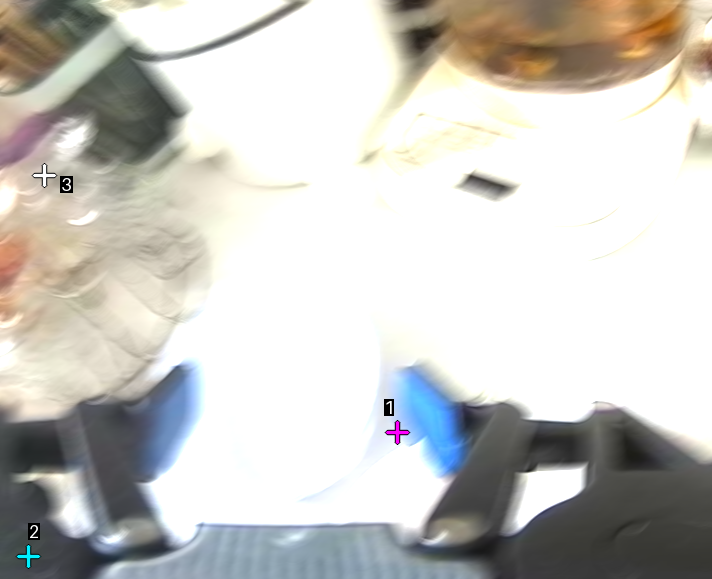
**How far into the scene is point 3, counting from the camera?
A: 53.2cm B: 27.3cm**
B

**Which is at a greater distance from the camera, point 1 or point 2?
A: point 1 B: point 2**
A

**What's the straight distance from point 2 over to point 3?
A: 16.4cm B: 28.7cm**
B

